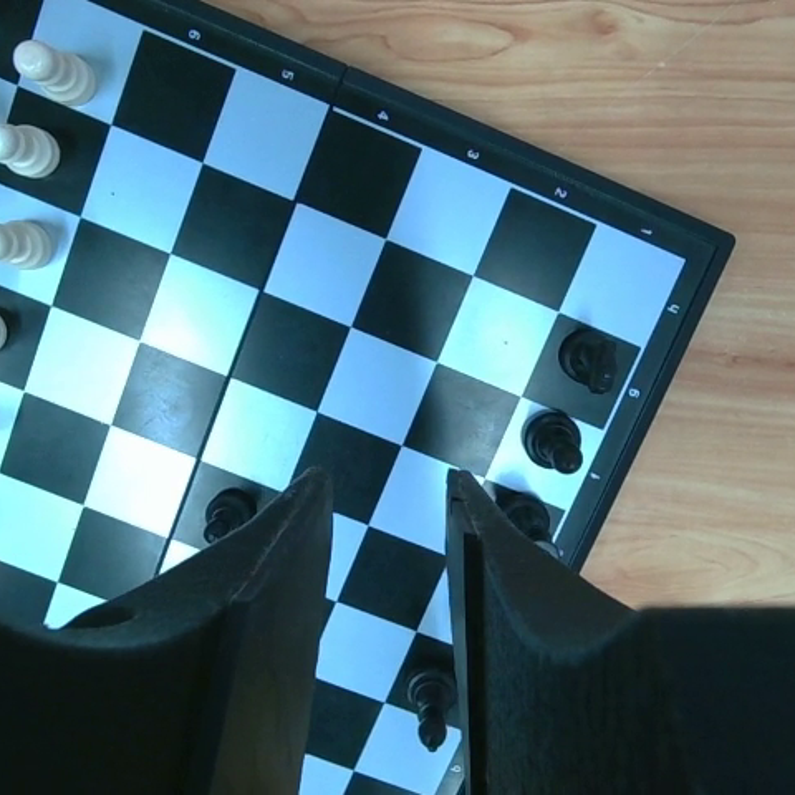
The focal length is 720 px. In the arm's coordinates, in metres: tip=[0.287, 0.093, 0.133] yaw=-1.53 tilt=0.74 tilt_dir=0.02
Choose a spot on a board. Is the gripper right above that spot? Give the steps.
Board: at (337, 260)
Spot straight below the gripper: (394, 413)
Gap right in the image ≈ -0.020 m
Gap up in the image ≈ 0.052 m
Image right, in the arm's axes = (cos(yaw), sin(yaw)) = (cos(-1.53), sin(-1.53)) = (0.041, -0.999)
Image up, in the arm's axes = (-sin(yaw), cos(yaw)) = (0.999, 0.041)
Move = gap right × image right + gap up × image up = -0.020 × (0.041, -0.999) + 0.052 × (0.999, 0.041) = (0.051, 0.022) m
Target = tip + move = (0.287, 0.093) + (0.051, 0.022) = (0.338, 0.115) m
Length of the move = √(0.051² + 0.022²) = 0.056 m
Lined up (within 0.02 m)? 0.056 ≥ 0.02, so no
